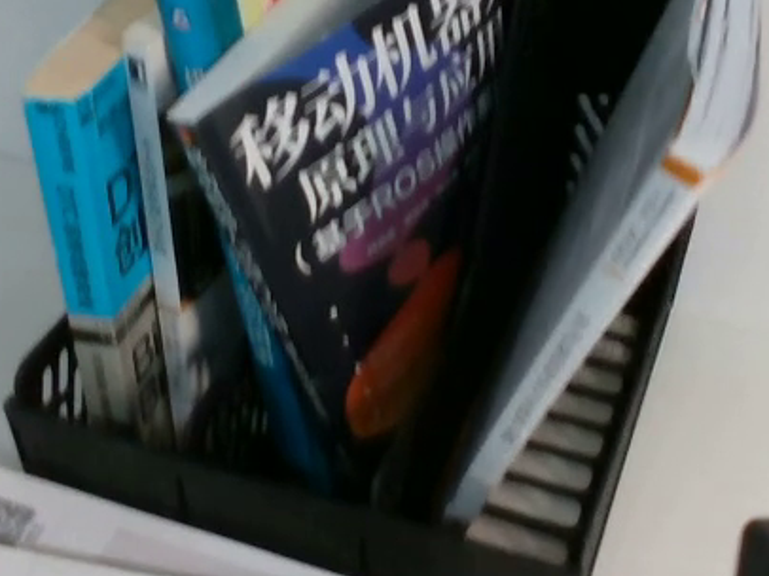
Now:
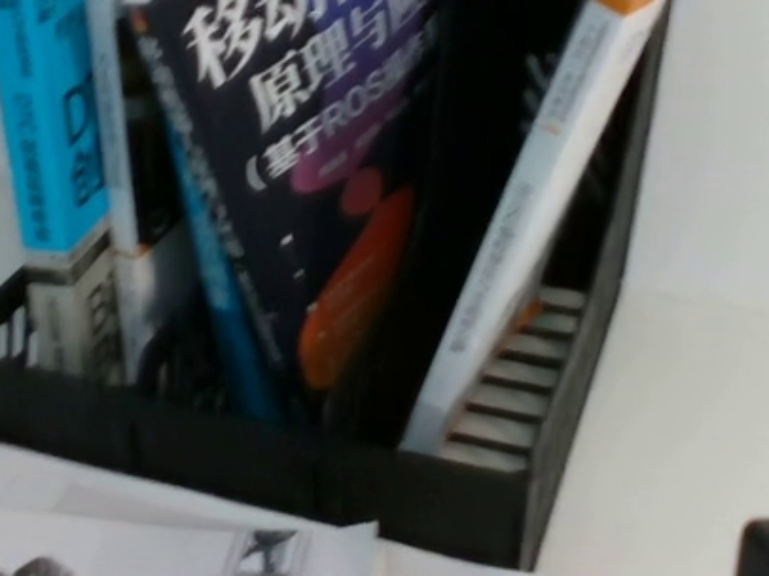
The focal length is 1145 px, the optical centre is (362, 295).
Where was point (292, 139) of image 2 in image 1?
[340, 223]
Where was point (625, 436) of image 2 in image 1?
[666, 484]
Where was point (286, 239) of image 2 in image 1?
[333, 311]
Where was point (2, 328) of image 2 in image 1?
[48, 371]
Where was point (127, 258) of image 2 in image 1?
[172, 313]
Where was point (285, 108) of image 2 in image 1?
[332, 197]
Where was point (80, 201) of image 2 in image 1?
[124, 270]
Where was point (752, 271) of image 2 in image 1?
out of view
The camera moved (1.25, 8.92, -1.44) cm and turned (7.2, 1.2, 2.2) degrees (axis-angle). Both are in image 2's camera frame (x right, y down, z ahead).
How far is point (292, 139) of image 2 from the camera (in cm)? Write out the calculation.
Same point in image 1: (340, 223)
Lens distortion: small
Without the rotation = (340, 223) rotated by (-7.2, -1.2, -2.2) degrees = (316, 368)
Disparity in y = 368 - 139 = 229 px
Pixels from centre = 368 - 295 = 73 px
Depth = (focal length * move down - pixels from centre * move ahead) / disparity = (1145 * 8.92 - 73 * (-1.44)) / 229 = (10213.4 - (-105.12)) / 229 = 10318.52 / 229 = 45.1 cm
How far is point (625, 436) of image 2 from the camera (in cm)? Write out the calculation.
Same point in image 1: (666, 484)
Lens distortion: small
Without the rotation = (666, 484) rotated by (-7.2, -1.2, -2.2) degrees = (659, 622)
Disparity in y = 622 - 436 = 186 px
Pixels from centre = 622 - 295 = 327 px
Depth = (focal length * move down - pixels from centre * move ahead) / disparity = (1145 * 8.92 - 327 * (-1.44)) / 186 = (10213.4 - (-470.88)) / 186 = 10684.28 / 186 = 57.4 cm
